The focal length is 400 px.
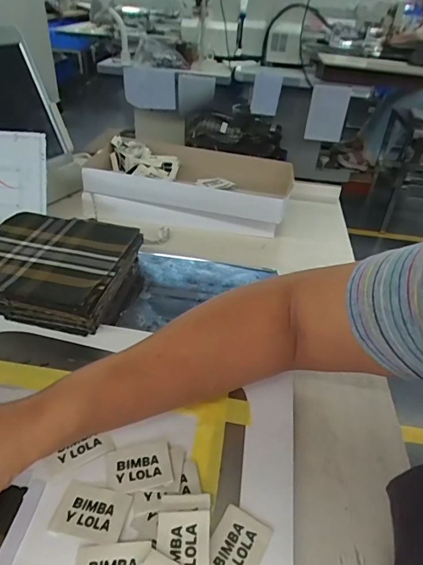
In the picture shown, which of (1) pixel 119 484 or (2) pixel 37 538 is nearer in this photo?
(2) pixel 37 538

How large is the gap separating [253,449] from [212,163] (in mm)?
551

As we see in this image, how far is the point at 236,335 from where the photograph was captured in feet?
1.039

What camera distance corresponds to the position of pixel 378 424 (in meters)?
0.372

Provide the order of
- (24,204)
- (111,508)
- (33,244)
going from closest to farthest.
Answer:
(111,508)
(33,244)
(24,204)

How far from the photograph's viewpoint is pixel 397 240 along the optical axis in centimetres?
259.3

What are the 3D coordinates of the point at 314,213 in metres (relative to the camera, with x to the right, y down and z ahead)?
(0.189, -0.128, 0.744)

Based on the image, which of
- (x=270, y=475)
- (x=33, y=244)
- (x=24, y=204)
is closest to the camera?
(x=270, y=475)

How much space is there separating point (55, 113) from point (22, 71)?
7.3 centimetres

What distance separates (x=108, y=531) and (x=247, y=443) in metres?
0.122

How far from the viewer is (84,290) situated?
1.328ft

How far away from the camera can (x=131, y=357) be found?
0.964 ft

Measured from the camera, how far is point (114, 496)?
0.288 meters

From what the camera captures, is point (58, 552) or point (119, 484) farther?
point (119, 484)

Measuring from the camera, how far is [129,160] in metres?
0.675

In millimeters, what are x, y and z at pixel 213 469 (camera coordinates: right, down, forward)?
(2, 144, 309)

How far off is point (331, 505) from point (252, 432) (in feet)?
0.260

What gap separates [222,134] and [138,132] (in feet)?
2.610

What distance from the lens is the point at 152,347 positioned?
0.304m

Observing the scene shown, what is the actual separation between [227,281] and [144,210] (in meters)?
0.211

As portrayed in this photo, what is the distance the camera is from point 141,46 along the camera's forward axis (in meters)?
2.355

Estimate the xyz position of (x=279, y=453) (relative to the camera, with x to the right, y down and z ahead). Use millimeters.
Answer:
(56, 141, 334)
